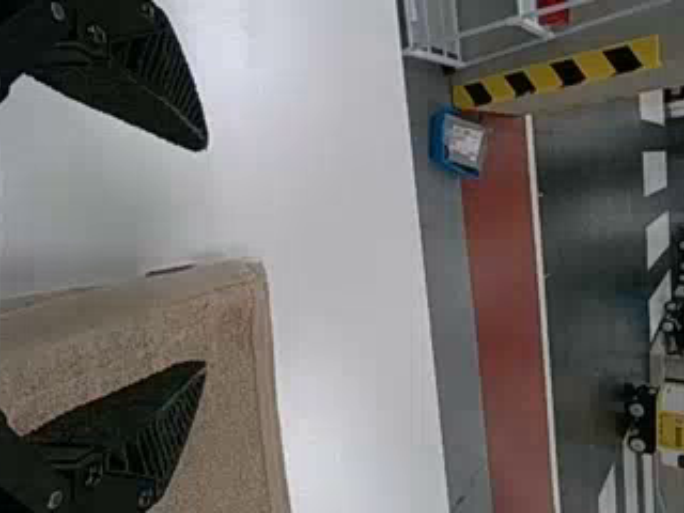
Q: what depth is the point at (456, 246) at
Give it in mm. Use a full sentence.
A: The camera sees the point at (456, 246) at a depth of 2063 mm.
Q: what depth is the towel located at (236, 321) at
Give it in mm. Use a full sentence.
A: The camera sees the towel located at (236, 321) at a depth of 262 mm.
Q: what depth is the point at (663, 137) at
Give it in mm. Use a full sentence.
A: The camera sees the point at (663, 137) at a depth of 6604 mm.
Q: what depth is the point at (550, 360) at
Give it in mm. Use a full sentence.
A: The camera sees the point at (550, 360) at a depth of 2910 mm.
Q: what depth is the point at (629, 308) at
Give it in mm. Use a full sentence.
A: The camera sees the point at (629, 308) at a depth of 4646 mm.
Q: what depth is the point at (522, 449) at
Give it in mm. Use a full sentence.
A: The camera sees the point at (522, 449) at a depth of 2582 mm.
